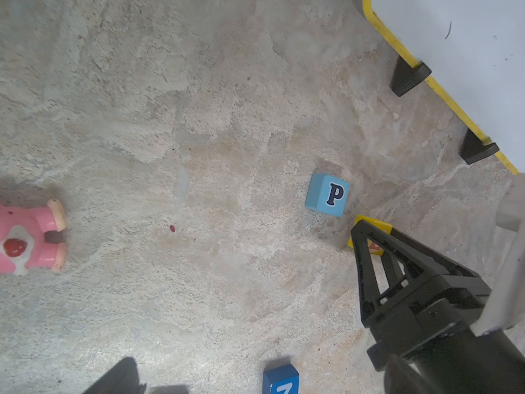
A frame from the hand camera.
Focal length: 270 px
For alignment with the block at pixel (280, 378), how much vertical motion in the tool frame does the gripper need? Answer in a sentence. In the gripper's frame, the block at pixel (280, 378) sits relative to its pointing line, up or down, at 135 millimetres down.
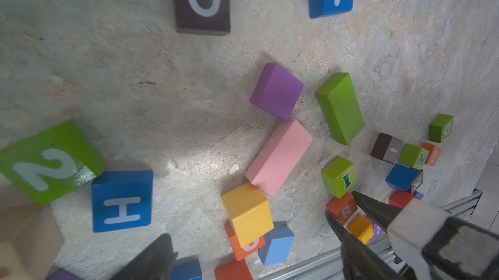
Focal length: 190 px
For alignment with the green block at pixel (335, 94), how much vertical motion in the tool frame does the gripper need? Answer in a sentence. In the gripper's frame, the green block at pixel (335, 94) sits relative to its pointing line, up or down, at 45 millimetres up.
